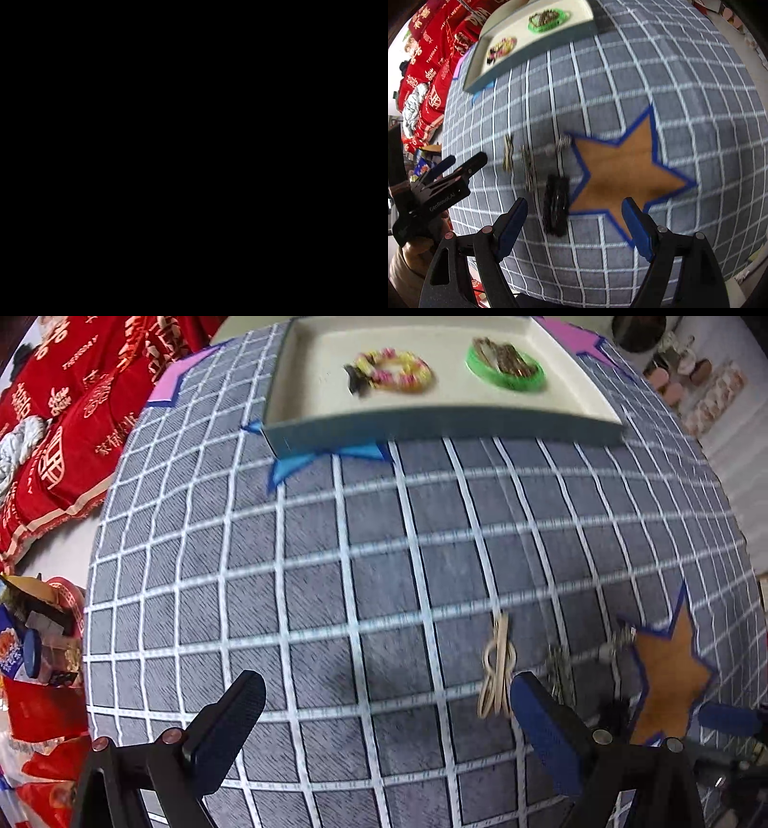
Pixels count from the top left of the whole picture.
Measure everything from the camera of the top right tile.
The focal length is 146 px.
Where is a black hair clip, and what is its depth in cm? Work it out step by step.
Position in the image: (555, 203)
Edges: (543, 204), (569, 207)
Size in the image = √((569 − 543)² + (207 − 204)²) = 26 px
True size ≈ 3.2 cm
Distance from the camera = focal length × true size ÷ size in the image = 146 × 3.2 ÷ 26 = 18.0 cm
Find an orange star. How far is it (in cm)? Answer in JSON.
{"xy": [621, 170], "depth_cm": 14.7}
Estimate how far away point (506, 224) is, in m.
0.077
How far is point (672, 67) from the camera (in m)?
0.122
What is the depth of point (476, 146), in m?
0.234
